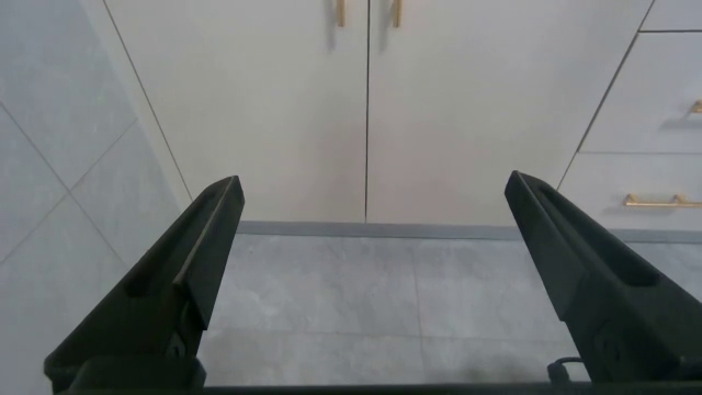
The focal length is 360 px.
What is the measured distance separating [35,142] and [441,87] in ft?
2.009

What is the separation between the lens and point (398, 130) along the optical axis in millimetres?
694

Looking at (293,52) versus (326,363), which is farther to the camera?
(326,363)

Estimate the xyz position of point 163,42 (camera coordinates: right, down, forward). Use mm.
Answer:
(-305, -262, 587)

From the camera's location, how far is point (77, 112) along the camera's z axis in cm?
54.3

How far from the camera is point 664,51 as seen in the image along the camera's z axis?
56.6cm

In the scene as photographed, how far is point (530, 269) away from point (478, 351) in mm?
284

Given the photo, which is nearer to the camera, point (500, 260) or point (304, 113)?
point (304, 113)

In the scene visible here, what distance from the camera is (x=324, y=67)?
1.995ft

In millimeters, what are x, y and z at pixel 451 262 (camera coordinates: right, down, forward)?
(274, 166, 950)

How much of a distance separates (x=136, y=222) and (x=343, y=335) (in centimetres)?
49.6

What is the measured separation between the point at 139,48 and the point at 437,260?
2.646 ft

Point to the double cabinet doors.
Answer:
(368,99)

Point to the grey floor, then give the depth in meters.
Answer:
(362, 307), 0.860 meters

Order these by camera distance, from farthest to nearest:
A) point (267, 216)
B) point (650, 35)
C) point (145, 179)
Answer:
point (267, 216) > point (145, 179) > point (650, 35)

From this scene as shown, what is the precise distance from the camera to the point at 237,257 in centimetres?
97.7

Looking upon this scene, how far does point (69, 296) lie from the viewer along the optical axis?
1.740ft

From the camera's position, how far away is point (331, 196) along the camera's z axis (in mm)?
836

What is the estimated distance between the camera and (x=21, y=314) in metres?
0.455
